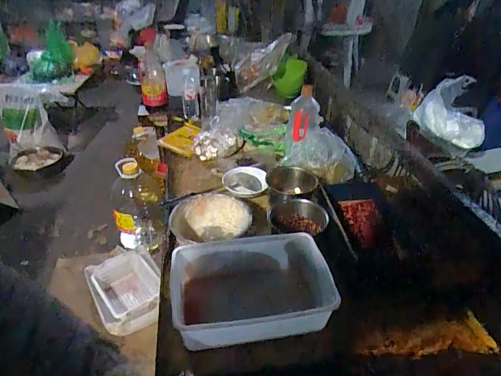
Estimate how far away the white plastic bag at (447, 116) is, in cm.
145.9
